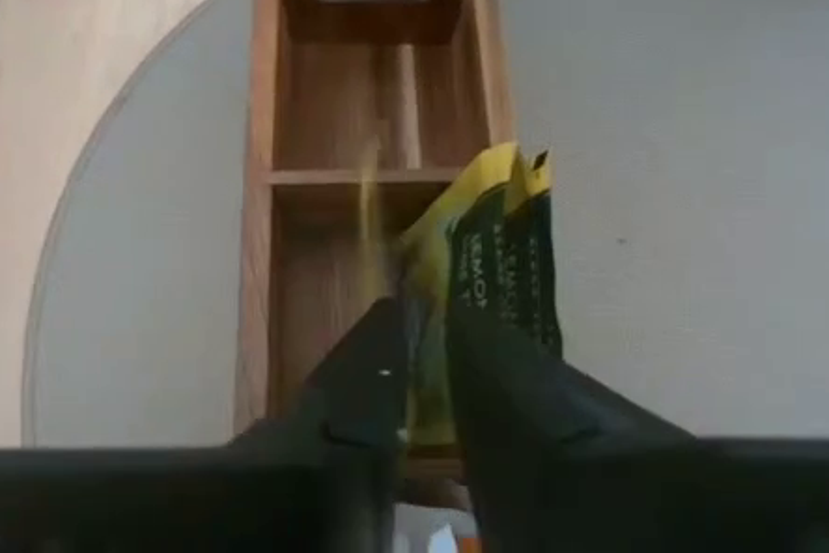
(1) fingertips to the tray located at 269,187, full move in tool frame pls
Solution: 0.039 m left, 0.005 m up, 0.066 m forward.
